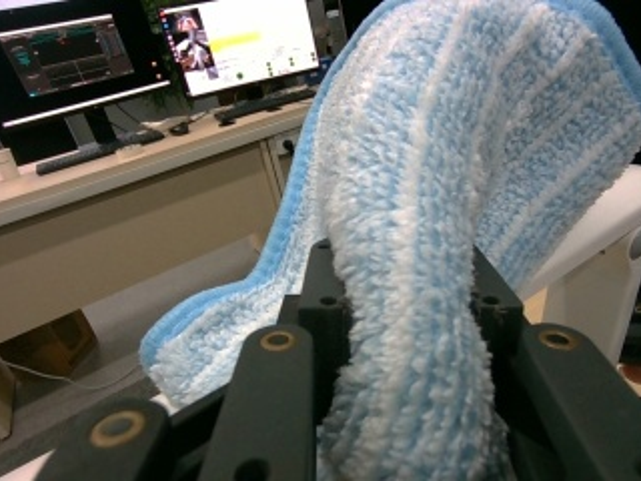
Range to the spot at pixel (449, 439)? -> 2.7in.
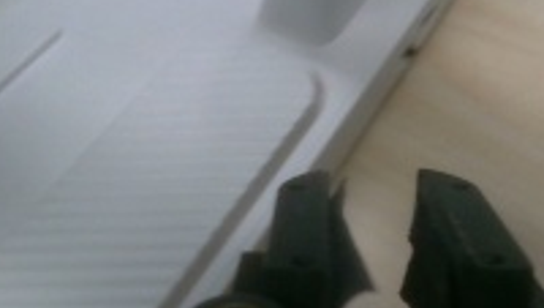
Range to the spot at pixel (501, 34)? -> 6.5in.
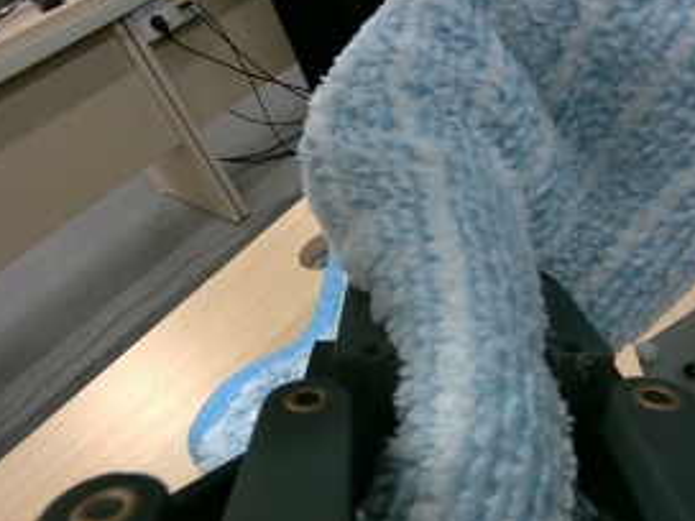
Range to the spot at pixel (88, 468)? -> 15.8in.
